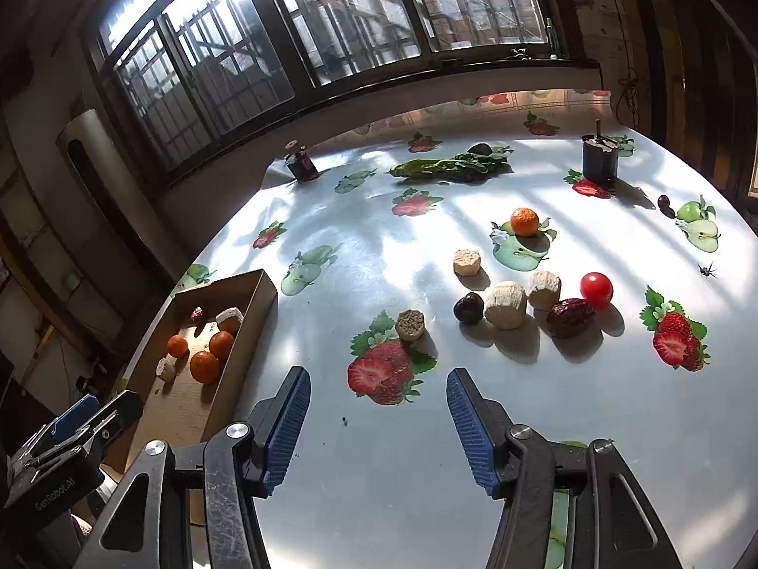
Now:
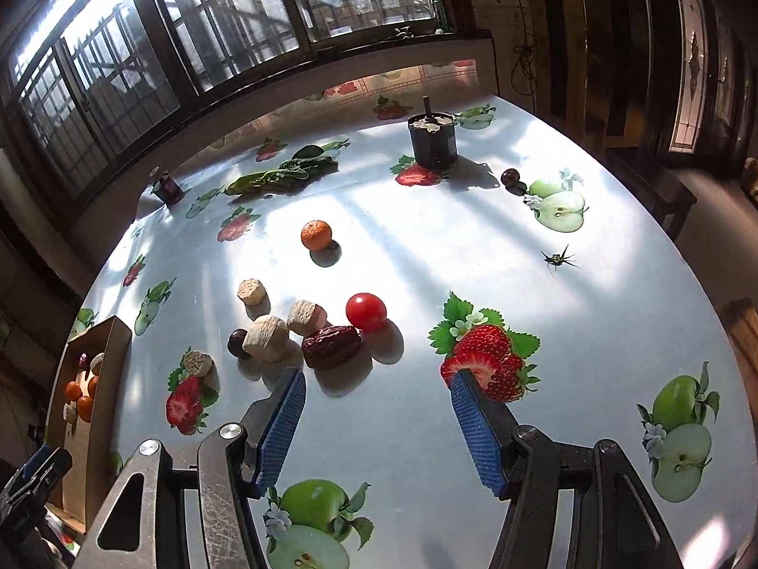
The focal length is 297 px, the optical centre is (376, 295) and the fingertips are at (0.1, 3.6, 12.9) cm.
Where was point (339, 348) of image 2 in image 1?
[584, 317]
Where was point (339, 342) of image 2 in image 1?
[586, 312]
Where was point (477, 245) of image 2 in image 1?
[654, 252]
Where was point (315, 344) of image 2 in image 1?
[570, 309]
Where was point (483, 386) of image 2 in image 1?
[680, 357]
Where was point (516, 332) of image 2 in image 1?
[692, 320]
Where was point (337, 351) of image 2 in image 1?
[582, 320]
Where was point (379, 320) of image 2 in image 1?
[610, 298]
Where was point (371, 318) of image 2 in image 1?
[604, 295]
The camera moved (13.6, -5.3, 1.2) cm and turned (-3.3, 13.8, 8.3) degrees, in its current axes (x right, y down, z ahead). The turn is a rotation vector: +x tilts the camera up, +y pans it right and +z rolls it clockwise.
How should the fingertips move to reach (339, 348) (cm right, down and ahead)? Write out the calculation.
In image 1: (584, 317)
Lens distortion: too large to triangulate
Estimated depth ≈ 20.6 cm
Right of the camera ≈ -2.7 cm
Down from the camera ≈ 3.8 cm
Offset = (right, down, depth) - fingertips = (-2.7, 3.8, 20.6) - (0.1, 3.6, 12.9) = (-2.8, 0.2, 7.7) cm
Is that point where the fingertips would close? no
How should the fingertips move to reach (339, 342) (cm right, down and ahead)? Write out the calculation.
In image 1: (586, 312)
Lens distortion: too large to triangulate
Estimated depth ≈ 20.6 cm
Right of the camera = (x - centre x) · depth / focal length = (339 - 376) · 20.6 / 297 = -2.6 cm
Down from the camera = (y - centre y) · depth / focal length = (342 - 295) · 20.6 / 297 = 3.3 cm
Offset = (right, down, depth) - fingertips = (-2.6, 3.3, 20.6) - (0.1, 3.6, 12.9) = (-2.7, -0.3, 7.7) cm
Is that point where the fingertips would close? no
